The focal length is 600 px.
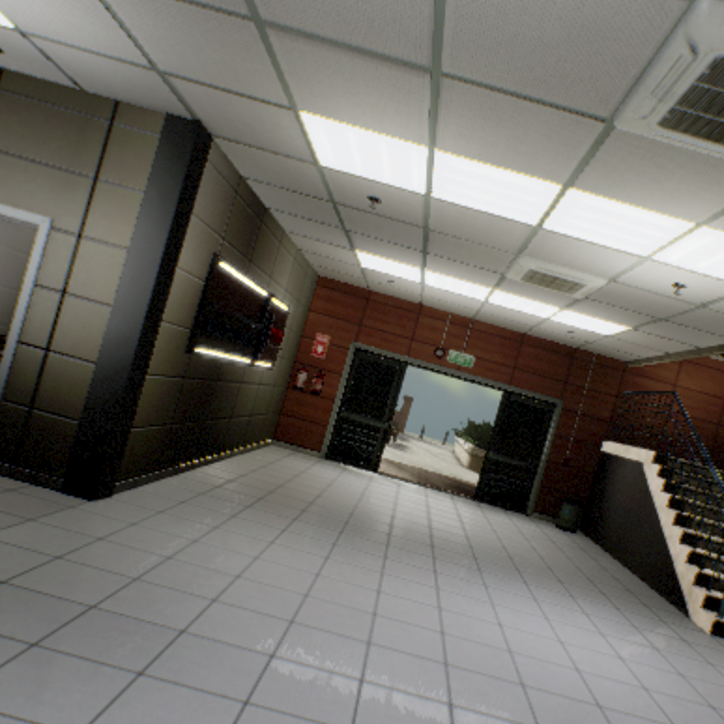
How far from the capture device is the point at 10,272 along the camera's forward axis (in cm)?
848

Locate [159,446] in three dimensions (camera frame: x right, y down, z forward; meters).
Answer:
(-2.02, 0.88, 6.30)

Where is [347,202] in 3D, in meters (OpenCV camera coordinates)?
(-0.12, -1.60, 6.28)

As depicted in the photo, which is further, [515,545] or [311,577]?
[515,545]

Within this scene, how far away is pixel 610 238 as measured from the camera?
4917mm

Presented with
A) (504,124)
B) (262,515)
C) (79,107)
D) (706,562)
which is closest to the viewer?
(504,124)

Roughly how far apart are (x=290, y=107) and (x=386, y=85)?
1035mm

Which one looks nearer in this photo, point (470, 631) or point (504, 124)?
point (504, 124)

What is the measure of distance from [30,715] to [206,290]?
14.8 feet

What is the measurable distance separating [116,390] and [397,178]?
116 inches

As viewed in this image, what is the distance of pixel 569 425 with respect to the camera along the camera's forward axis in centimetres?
1088

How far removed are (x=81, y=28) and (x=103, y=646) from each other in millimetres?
3820

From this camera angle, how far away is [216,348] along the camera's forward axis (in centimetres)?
699

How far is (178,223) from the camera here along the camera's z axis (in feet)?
17.6

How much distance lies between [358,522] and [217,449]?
2.44 metres

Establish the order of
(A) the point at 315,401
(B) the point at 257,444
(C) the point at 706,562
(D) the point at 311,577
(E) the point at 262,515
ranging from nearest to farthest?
(D) the point at 311,577 → (E) the point at 262,515 → (C) the point at 706,562 → (B) the point at 257,444 → (A) the point at 315,401

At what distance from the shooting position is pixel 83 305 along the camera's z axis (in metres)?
5.33

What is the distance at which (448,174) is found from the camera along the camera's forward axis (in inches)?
185

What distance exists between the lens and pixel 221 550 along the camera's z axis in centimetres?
472

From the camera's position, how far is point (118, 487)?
18.3 ft

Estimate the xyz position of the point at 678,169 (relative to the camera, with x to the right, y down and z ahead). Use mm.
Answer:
(1895, -1144, 3474)

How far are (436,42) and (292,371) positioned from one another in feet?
28.5

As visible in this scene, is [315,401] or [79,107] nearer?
[79,107]
